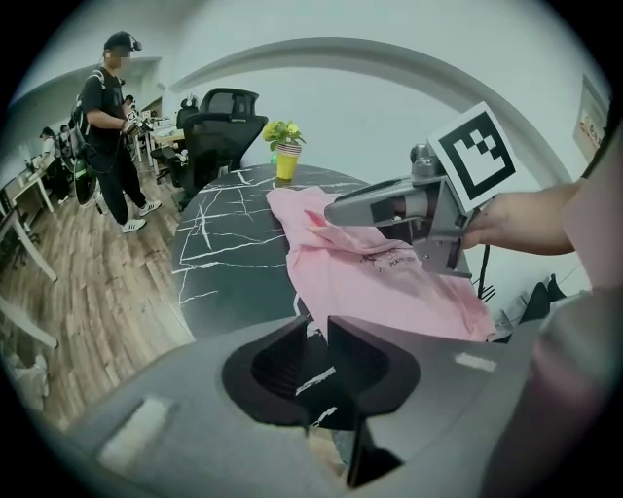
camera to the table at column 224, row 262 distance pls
The depth is 17.7 centimetres.
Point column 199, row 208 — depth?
23.7 centimetres.
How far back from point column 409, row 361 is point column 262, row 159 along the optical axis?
118.5 centimetres, approximately.
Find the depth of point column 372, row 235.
The camera is 25.7 centimetres from point column 372, row 235.
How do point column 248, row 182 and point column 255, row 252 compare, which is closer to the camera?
Going with point column 255, row 252.
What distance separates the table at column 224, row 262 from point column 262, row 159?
Just about 139.5 centimetres.
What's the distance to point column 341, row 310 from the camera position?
Point column 341, row 310 sits about 16.8 centimetres away.
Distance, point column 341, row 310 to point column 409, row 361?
It's about 12.6 centimetres.
